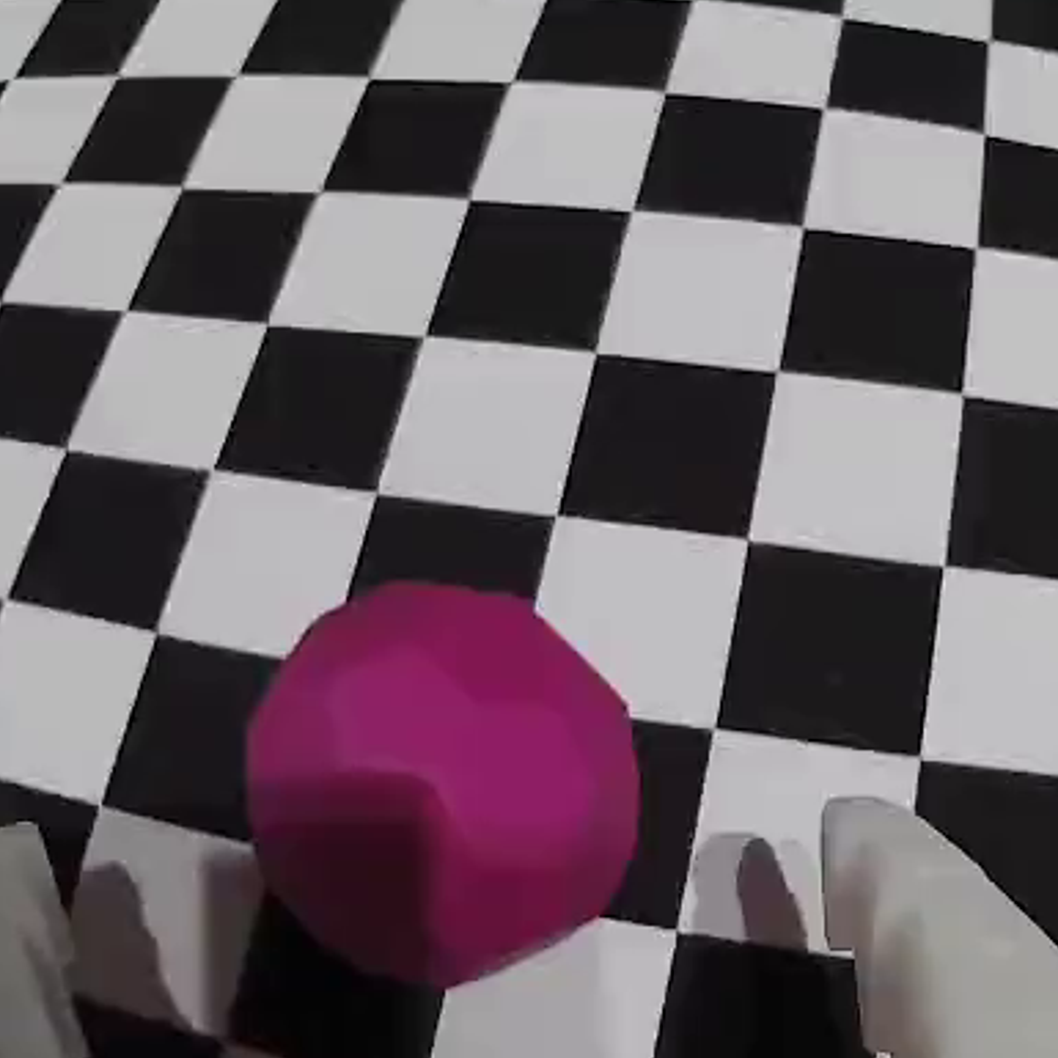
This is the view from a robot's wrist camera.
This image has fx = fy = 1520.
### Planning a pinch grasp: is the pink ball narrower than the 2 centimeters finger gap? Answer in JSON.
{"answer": false}

